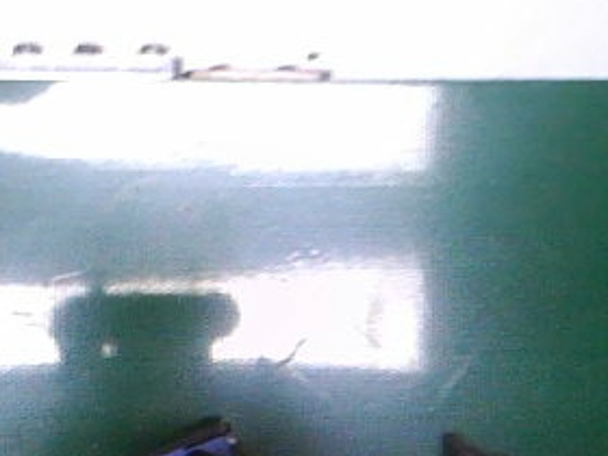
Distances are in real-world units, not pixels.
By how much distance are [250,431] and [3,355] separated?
0.056m

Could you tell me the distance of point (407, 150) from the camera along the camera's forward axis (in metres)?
0.239

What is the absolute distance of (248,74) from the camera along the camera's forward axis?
0.776ft

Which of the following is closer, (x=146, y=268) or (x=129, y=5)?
(x=146, y=268)

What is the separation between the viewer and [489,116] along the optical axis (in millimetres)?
242

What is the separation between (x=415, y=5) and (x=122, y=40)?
0.278ft

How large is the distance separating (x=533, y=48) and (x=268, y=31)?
0.077 metres

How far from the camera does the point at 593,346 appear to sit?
0.794 feet

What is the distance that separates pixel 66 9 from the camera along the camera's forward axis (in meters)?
0.301

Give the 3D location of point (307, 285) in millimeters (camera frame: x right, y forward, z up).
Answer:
(1, 235, -13)

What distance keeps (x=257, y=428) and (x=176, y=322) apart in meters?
0.029

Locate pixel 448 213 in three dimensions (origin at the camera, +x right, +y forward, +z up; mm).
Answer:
(32, 240, 3)

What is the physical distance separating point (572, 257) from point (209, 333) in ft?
0.271

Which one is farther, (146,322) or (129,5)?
(129,5)

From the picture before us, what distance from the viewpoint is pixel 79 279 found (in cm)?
22.8

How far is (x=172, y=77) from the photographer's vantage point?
0.233m

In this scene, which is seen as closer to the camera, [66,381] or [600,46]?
[66,381]

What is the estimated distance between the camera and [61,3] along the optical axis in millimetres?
301

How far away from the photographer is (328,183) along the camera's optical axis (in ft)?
0.777

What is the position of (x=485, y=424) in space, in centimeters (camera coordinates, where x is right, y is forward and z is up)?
(4.0, 23.8, -4.4)
